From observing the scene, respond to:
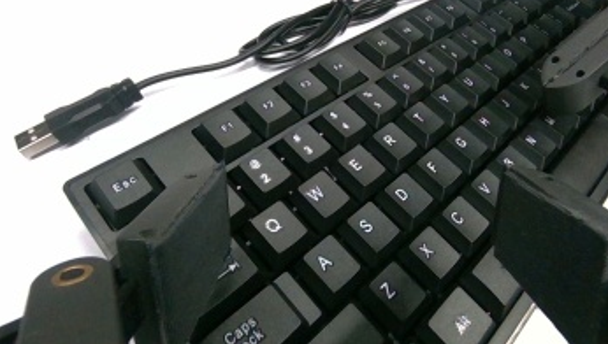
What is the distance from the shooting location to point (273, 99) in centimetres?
14.5

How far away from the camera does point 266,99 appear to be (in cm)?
14.5

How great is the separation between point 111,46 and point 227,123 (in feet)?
0.288

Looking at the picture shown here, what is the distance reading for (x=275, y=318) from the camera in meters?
0.104

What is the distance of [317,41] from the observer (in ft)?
0.617

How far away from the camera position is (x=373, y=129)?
0.491 ft

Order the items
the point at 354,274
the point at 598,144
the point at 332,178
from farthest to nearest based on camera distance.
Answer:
the point at 598,144 → the point at 332,178 → the point at 354,274

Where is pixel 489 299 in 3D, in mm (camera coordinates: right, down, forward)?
(58, 40, 116)

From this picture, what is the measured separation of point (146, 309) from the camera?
6.4 cm

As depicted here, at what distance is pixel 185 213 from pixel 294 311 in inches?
2.02

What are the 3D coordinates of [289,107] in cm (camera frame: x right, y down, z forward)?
(-0.5, -2.4, 14.4)

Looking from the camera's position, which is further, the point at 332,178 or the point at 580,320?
the point at 332,178

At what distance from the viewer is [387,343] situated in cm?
10.5

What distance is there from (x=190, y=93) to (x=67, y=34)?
6.9 cm

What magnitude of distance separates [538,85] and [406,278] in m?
0.124

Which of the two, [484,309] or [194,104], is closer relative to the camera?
[484,309]

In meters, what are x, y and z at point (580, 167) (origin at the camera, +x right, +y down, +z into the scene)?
(0.115, -0.002, 0.150)

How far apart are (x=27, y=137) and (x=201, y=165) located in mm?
69

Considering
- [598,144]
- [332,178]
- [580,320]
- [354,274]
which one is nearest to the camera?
[580,320]

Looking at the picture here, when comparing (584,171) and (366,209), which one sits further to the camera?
(584,171)

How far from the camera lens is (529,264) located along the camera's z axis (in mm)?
78

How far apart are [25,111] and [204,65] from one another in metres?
0.072

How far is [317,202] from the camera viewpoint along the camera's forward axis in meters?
0.125
